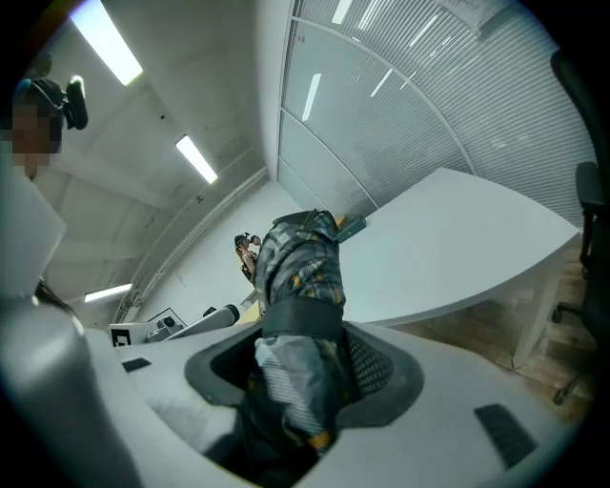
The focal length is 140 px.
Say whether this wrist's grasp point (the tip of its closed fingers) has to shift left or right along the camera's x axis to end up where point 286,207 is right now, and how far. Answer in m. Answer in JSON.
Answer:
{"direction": "left", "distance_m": 0.463}

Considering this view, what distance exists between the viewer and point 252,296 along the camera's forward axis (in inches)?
128.04

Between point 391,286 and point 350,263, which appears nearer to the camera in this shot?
point 391,286

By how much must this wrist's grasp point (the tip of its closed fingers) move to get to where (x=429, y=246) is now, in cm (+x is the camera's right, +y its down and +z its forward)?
(40.2, -5.2, 26.9)

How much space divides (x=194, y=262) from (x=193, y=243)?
1.588ft

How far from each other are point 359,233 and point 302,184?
203.7cm

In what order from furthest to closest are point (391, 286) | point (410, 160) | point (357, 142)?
point (357, 142) → point (410, 160) → point (391, 286)

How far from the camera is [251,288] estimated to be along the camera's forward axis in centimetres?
328.4

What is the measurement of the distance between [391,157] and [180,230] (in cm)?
441.5

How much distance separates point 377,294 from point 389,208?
73.0cm

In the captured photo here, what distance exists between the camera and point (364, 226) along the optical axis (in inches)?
37.94

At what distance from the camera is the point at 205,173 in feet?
6.355

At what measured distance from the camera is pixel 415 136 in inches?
28.73

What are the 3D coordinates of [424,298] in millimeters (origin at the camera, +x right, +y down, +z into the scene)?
(281, 124, 270)

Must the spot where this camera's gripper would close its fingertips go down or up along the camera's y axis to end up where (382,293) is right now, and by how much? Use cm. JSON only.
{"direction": "down", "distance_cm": 9.2}

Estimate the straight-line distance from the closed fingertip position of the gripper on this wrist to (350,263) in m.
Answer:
0.667

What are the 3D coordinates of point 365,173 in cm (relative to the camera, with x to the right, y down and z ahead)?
(64.5, -76.7, 137.6)

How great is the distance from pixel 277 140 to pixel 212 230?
2590 millimetres

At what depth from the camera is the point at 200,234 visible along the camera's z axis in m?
3.164

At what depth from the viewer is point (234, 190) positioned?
2948 mm

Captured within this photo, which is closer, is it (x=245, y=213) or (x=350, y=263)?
(x=350, y=263)

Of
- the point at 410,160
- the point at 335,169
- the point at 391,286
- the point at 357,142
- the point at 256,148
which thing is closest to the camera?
the point at 391,286

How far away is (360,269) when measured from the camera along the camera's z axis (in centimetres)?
60.9

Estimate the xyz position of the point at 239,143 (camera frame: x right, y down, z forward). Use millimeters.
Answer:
(-1518, -2392, 2780)

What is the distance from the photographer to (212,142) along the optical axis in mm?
2243

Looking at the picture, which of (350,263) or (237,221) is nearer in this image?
(350,263)

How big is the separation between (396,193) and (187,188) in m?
3.907
